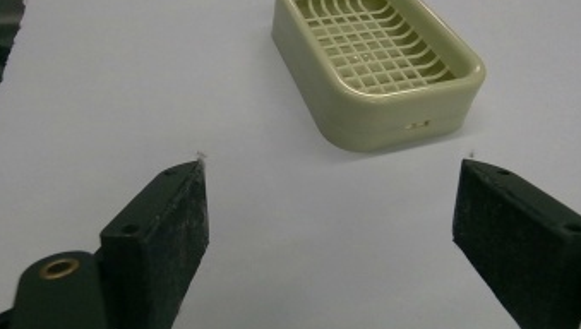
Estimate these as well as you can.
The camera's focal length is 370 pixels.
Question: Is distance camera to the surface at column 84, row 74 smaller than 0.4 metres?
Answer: yes

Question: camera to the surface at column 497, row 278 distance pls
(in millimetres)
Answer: 84 millimetres

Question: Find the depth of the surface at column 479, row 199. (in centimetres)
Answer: 9.0 centimetres

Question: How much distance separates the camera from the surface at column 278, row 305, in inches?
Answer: 5.5 inches

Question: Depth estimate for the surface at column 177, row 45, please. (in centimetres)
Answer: 23.2 centimetres

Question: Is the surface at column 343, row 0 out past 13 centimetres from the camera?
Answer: yes

